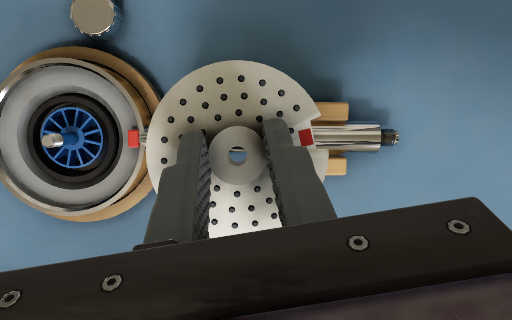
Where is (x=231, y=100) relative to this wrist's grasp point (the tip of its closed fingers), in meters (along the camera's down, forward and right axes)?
(-0.021, 0.003, -0.002)

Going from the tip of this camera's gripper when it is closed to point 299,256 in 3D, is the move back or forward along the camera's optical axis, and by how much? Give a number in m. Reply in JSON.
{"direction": "back", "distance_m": 0.094}

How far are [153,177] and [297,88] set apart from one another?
0.269 feet

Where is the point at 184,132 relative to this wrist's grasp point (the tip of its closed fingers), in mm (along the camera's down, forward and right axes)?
(-5, 5, -25)

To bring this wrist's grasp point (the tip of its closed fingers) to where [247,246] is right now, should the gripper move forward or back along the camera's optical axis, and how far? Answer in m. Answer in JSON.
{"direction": "back", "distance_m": 0.089}

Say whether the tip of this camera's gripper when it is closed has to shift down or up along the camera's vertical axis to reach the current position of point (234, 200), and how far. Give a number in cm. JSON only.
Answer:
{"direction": "down", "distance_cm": 2.8}

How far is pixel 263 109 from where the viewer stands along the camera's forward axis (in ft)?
0.550

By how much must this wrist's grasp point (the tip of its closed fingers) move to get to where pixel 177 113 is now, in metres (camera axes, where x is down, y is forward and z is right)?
(-0.014, 0.003, -0.028)

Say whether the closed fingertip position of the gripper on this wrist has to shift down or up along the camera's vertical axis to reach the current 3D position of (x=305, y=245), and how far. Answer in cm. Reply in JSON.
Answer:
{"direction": "down", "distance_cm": 2.6}

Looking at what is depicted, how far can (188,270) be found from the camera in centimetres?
7.1

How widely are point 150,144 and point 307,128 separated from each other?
0.250ft

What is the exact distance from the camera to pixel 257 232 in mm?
77

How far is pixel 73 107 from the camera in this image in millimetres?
227

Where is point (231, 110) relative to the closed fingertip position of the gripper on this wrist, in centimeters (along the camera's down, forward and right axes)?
(-1.6, 0.4, -0.2)

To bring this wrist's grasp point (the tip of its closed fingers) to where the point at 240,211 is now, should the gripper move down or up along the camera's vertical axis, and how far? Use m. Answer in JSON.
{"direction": "down", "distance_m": 0.033}

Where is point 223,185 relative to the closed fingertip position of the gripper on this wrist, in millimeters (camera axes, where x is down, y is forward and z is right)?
(20, 8, -7)

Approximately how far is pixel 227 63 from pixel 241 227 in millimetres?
80

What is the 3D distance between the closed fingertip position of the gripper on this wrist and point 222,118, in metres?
0.014

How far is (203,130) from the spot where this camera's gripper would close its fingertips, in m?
0.017

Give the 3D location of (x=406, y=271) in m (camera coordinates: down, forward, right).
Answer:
(0.020, 0.064, 0.027)
